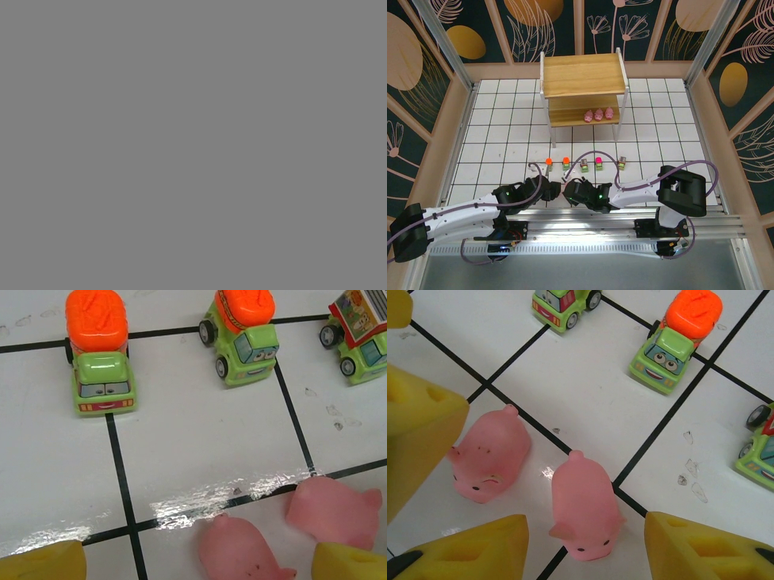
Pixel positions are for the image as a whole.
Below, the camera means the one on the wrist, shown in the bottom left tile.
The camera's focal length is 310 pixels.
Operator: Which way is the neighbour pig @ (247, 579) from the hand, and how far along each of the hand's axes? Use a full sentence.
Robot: The gripper-frame move from the fingertips to the neighbour pig @ (247, 579) is 20 mm to the right, 32 mm down and 18 mm forward.
